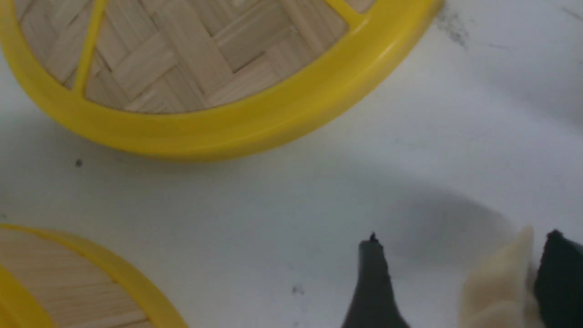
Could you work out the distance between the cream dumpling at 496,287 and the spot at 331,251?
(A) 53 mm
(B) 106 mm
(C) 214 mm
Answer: (A) 53 mm
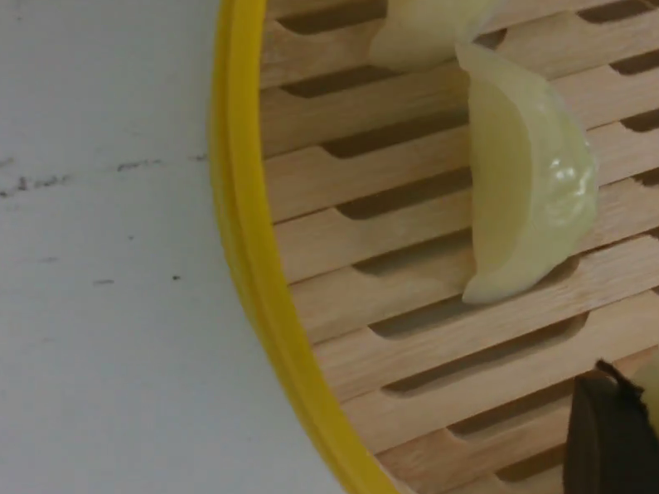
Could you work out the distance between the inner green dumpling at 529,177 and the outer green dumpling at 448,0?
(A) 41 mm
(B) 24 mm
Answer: (A) 41 mm
